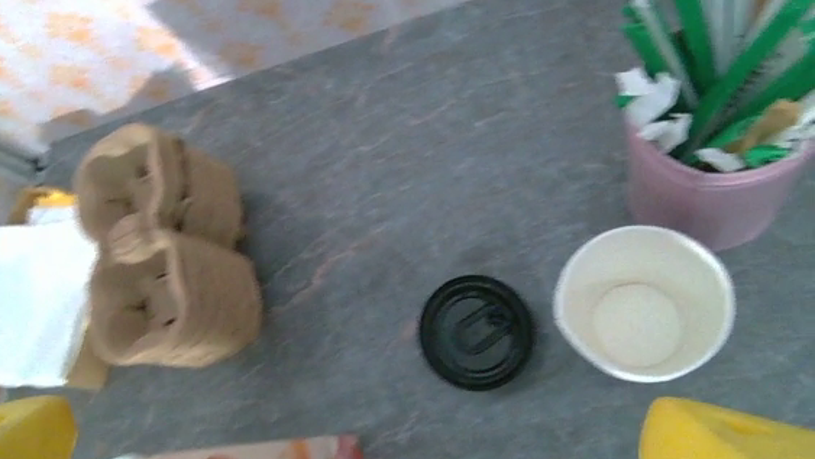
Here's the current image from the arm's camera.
Were the photo reflected across its vertical midline, where would the cup end up, right or left?
Left
If you cut the photo vertically between the lid and the cup, would the cup be on the right-hand piece?
Yes
